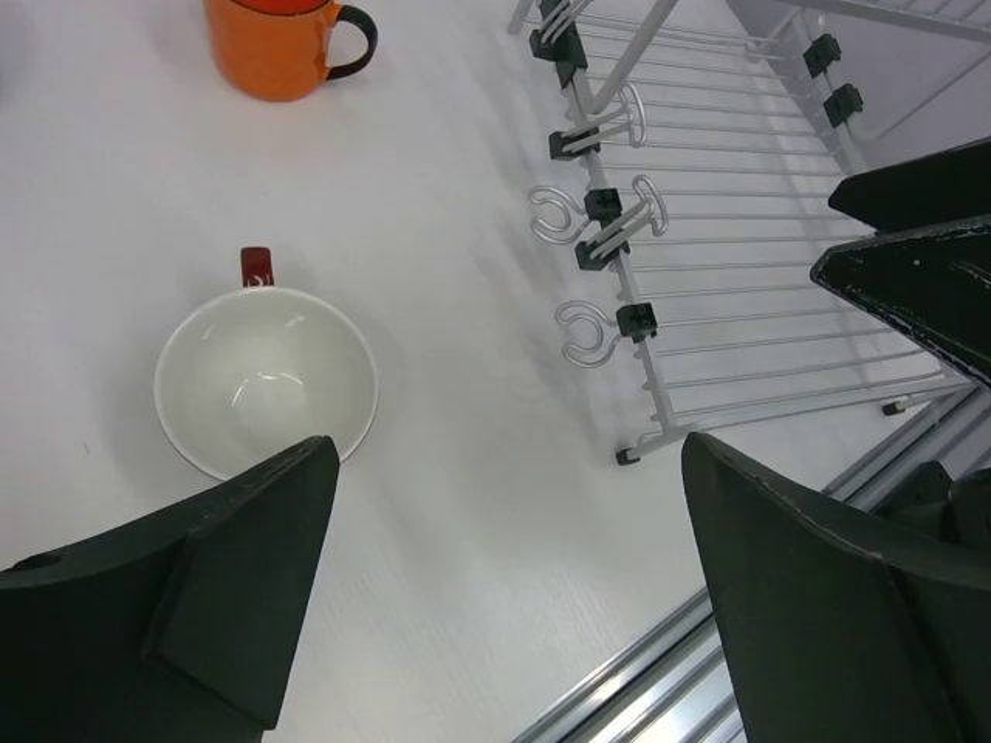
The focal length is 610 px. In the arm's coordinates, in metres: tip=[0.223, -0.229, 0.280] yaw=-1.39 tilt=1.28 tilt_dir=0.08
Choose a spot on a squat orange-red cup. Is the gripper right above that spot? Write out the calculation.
Squat orange-red cup: at (270, 42)
Spot straight below the gripper: (374, 556)
Error right in the image ≈ -0.108 m
Error up in the image ≈ 0.323 m
Image right, in the arm's axes = (cos(yaw), sin(yaw)) = (cos(-1.39), sin(-1.39)) = (0.180, -0.984)
Image up, in the arm's axes = (-sin(yaw), cos(yaw)) = (0.984, 0.180)
Move = error right * image right + error up * image up = -0.108 * (0.180, -0.984) + 0.323 * (0.984, 0.180) = (0.298, 0.164) m
Target = tip + move = (0.223, -0.229) + (0.298, 0.164) = (0.521, -0.065) m
Distance to move = sqrt(0.298^2 + 0.164^2) = 0.340 m
Lined up (within 0.02 m)? 0.340 >= 0.02, so no
